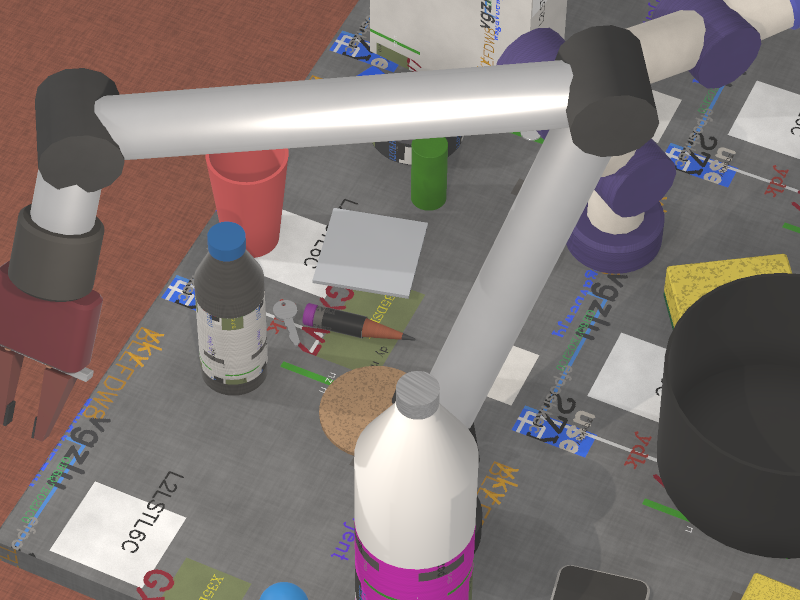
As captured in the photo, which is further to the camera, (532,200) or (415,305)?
(415,305)

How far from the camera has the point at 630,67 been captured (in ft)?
5.972

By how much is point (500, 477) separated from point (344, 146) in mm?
381

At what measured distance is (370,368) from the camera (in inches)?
91.22

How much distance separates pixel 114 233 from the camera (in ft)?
11.407

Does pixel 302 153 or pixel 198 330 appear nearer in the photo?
pixel 198 330

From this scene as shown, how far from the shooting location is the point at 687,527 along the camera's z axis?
222.3cm

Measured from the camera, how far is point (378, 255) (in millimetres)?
2394

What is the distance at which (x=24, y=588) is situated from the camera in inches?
123.78

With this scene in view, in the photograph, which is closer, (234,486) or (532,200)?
(532,200)

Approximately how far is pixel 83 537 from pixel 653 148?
563mm

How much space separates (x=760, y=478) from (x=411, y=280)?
39.4cm

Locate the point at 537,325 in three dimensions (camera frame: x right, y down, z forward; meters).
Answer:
(0.115, 0.021, 2.352)

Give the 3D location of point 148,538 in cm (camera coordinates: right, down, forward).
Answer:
(-19.8, 18.8, 221.3)

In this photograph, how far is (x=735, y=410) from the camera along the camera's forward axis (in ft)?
7.521

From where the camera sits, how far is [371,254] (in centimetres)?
239.5

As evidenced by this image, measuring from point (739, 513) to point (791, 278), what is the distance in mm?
201
